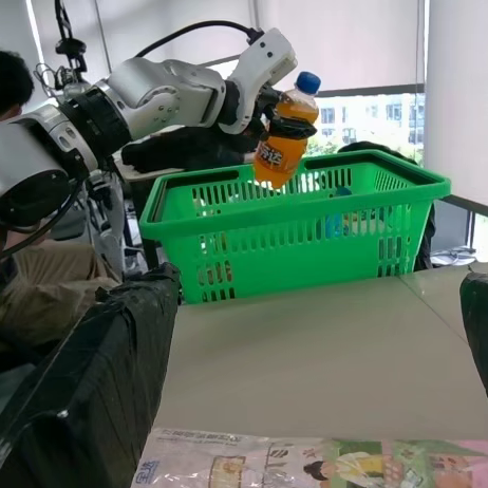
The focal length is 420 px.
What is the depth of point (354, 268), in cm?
56.1
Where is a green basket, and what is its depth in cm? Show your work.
Position in the image: (345, 222)
Edge pixels: (159, 241), (428, 209)
Size in the image = √((428 − 159)² + (241 − 209)²) = 271 px
Physical size ≈ 33.6 cm
Distance from the camera = focal length × physical size ÷ size in the image = 420 × 33.6 ÷ 271 = 52.1 cm
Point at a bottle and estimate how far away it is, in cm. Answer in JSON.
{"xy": [277, 155], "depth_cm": 49.5}
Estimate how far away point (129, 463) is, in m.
0.070
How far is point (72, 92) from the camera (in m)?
0.342
